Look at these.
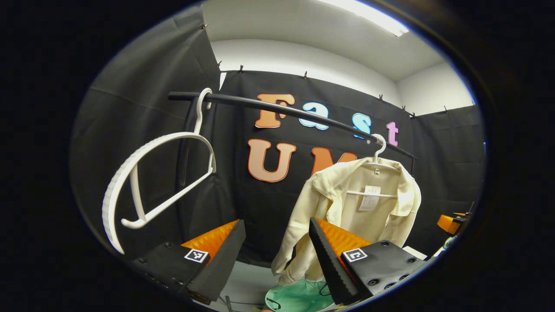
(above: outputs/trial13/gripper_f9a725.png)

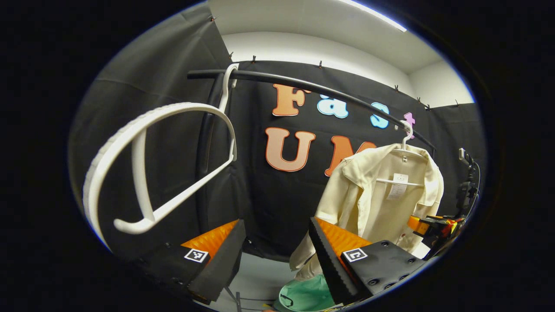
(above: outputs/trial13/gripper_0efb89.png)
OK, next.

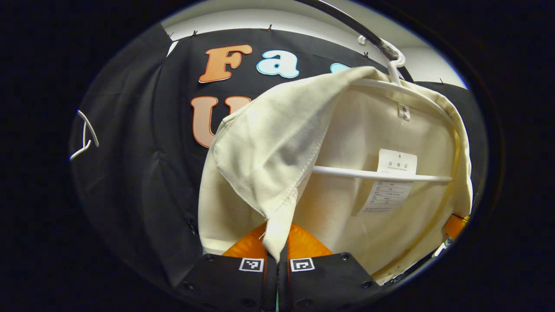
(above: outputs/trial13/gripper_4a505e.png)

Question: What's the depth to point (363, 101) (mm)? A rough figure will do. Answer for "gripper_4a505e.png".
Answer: It's about 102 mm away.

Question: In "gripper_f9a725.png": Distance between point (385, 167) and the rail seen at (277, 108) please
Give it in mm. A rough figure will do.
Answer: ~360 mm

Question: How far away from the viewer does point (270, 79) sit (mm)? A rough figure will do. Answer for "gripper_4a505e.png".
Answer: 646 mm.

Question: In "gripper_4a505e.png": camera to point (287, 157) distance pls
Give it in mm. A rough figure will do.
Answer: Looks like 96 mm.

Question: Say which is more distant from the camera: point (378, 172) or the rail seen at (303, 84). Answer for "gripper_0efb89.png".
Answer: It's point (378, 172).

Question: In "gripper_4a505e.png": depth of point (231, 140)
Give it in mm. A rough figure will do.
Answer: I'd estimate 111 mm.

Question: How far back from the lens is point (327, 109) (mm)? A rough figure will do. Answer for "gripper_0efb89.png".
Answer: About 919 mm.

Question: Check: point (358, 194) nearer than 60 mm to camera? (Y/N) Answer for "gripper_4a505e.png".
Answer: N.

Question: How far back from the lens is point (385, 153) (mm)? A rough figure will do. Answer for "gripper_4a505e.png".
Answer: Looks like 106 mm.

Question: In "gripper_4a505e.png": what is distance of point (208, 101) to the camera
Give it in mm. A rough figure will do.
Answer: Maybe 626 mm.

